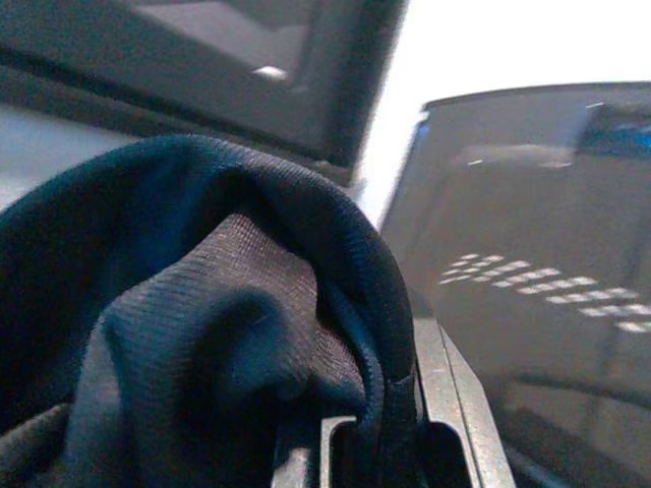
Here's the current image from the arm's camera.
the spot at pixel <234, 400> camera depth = 6.5 centimeters.
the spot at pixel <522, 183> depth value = 32.9 centimeters.
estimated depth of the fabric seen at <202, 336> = 6.1 centimeters.
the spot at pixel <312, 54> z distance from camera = 53.5 centimeters.
